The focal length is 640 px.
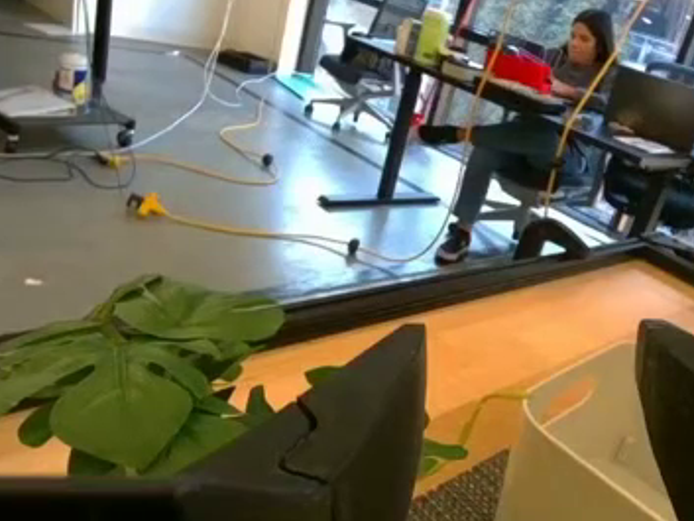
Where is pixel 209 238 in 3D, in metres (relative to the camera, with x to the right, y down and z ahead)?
(-0.501, -0.084, 2.518)

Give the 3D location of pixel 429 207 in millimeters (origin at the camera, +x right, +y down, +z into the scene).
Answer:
(442, -281, 3331)

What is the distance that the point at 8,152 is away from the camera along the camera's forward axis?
2829mm

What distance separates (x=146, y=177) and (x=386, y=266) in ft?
3.66

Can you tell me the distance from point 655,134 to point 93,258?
6.493ft

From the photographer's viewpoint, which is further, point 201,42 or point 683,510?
point 201,42

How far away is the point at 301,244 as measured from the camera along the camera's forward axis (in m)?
2.64

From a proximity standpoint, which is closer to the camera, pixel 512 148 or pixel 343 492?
pixel 343 492

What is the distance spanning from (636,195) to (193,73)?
336.8 centimetres

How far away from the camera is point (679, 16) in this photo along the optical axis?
3073 mm

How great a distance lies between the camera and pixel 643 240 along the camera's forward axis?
0.77m

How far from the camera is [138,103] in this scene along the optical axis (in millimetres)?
3781

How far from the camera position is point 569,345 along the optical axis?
0.53 m

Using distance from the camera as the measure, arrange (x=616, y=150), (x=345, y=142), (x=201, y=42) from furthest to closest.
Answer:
(x=201, y=42)
(x=345, y=142)
(x=616, y=150)

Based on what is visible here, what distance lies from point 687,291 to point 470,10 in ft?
11.77

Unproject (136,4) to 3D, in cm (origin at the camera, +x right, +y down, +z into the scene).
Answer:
(-140.2, -174.3, 456.5)

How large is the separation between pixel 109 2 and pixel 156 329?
318.8 cm

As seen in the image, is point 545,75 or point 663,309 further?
point 545,75

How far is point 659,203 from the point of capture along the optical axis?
2.04 m

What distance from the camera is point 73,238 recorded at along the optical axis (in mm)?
2302

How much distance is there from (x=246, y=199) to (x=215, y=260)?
1.967ft

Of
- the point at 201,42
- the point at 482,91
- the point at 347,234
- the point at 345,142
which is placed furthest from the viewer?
the point at 201,42

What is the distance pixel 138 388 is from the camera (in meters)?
0.18
